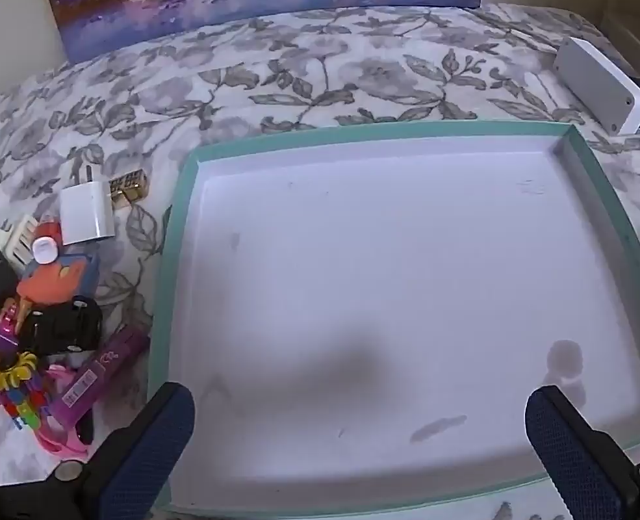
[request] What's the z-distance of the surface at (200, 480) from the camera? Measure in inches.
[reply] That's 7.3 inches.
[request] What's the z-distance of the surface at (115, 461) from the camera? Measure in inches.
[reply] That's 2.8 inches.
[request] What's the z-distance of the surface at (121, 28) from the camera? Measure in inches.
[reply] That's 17.4 inches.
[request] What's the z-distance of the surface at (322, 268) from the camera? Measure in inches.
[reply] That's 9.6 inches.
[request] What's the z-distance of the surface at (93, 426) from the camera? Measure in inches.
[reply] That's 8.1 inches.
